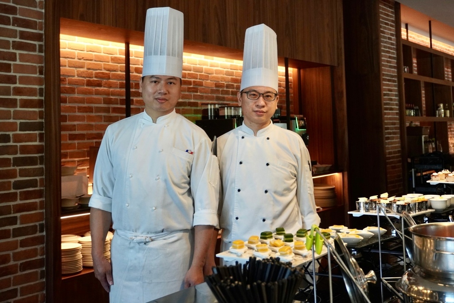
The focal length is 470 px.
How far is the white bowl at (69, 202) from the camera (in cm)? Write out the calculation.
Opposite edges: (61, 202), (77, 202)
True span: about 10.7 cm
Apparent span = 77 - 61 = 16 px
Distance = focal length * true span / apparent span = 470 * 10.7 / 16 = 314.3 cm
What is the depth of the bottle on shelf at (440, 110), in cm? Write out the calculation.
Opposite edges: (439, 103), (440, 117)
True span: about 24.6 cm
Apparent span = sqrt((440 - 439)^2 + (117 - 103)^2) = 14 px
Distance = focal length * true span / apparent span = 470 * 24.6 / 14 = 825.9 cm
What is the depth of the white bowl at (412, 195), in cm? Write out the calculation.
Opposite edges: (401, 195), (423, 195)
True span: about 14.9 cm
Apparent span = 423 - 401 = 22 px
Distance = focal length * true span / apparent span = 470 * 14.9 / 22 = 318.3 cm
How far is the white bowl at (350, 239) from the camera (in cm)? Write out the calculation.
Opposite edges: (339, 235), (363, 238)
True span: about 10.0 cm
Apparent span = sqrt((363 - 339)^2 + (238 - 235)^2) = 24 px
Distance = focal length * true span / apparent span = 470 * 10.0 / 24 = 195.8 cm
